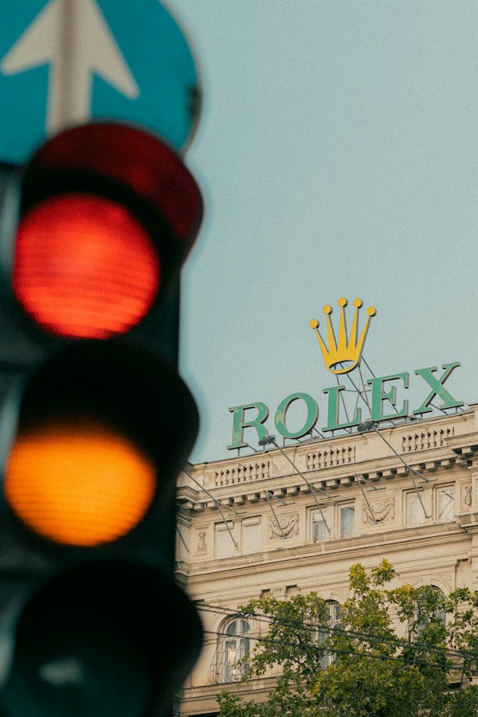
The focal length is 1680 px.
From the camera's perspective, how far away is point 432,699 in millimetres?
39281

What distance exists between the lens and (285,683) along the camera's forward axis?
136ft

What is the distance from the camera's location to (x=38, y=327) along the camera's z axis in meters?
2.76

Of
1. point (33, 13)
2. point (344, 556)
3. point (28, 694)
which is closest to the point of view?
point (28, 694)

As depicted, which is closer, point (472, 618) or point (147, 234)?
point (147, 234)

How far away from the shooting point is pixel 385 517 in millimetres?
56986

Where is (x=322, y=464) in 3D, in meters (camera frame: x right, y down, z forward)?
(2.90, 3.68, 58.66)

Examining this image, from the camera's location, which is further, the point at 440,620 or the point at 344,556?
the point at 344,556

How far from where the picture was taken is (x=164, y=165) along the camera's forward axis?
111 inches

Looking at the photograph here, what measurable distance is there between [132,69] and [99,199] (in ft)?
1.49

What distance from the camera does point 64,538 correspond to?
258 cm

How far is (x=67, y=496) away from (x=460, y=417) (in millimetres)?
54316

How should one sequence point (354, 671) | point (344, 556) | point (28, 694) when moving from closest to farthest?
1. point (28, 694)
2. point (354, 671)
3. point (344, 556)

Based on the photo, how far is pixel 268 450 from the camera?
198 feet

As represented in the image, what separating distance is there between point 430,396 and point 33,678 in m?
56.4

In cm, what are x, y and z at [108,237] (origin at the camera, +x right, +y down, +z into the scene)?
(-22, -20, 281)

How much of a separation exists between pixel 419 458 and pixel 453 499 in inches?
73.6

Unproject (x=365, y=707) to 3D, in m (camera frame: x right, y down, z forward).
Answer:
(2.98, 8.21, 39.72)

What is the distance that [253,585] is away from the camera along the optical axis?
193 feet

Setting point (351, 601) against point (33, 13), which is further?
point (351, 601)

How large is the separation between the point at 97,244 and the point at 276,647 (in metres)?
40.1

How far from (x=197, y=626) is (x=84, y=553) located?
0.21 metres

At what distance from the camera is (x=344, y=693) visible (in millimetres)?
39447
